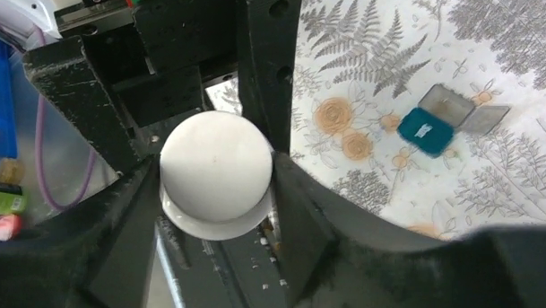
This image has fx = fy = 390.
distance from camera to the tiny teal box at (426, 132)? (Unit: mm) Relative to the camera, the tiny teal box at (426, 132) sits at a depth of 332mm.
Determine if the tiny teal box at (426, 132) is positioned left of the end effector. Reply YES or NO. NO.
